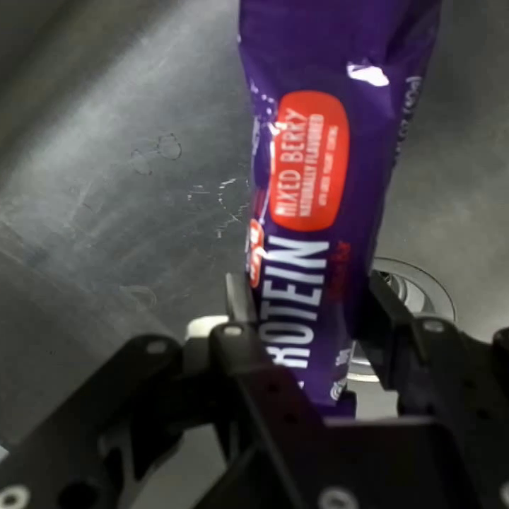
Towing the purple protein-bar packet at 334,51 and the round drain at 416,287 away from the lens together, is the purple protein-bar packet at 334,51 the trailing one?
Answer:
Yes
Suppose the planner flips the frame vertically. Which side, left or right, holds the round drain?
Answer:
Right
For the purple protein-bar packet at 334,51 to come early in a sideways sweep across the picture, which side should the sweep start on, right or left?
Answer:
Right
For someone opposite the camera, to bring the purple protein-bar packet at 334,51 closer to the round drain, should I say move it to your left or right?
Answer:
Left
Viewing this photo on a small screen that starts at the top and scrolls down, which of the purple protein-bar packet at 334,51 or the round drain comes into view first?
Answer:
The purple protein-bar packet
